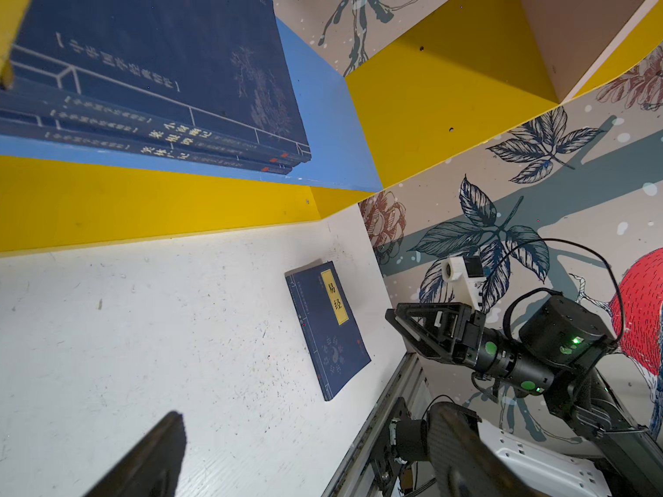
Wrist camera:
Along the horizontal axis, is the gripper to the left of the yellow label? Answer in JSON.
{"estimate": true}
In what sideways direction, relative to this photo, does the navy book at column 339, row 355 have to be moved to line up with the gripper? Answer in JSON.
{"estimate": "left"}
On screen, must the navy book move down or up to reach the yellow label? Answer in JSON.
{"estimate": "up"}
